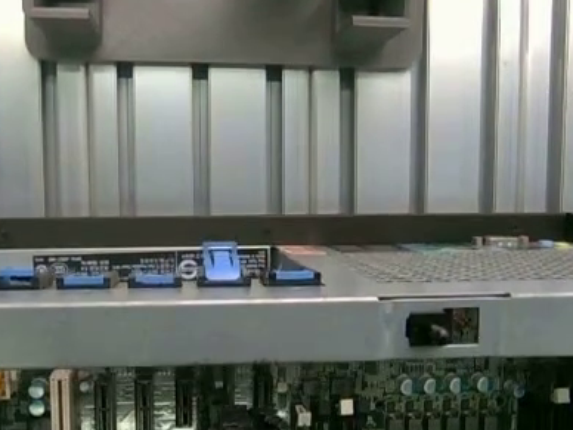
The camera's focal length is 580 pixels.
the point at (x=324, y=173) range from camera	0.32 metres
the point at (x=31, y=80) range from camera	0.30 metres
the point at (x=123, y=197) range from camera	0.30 metres
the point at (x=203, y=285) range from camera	0.17 metres
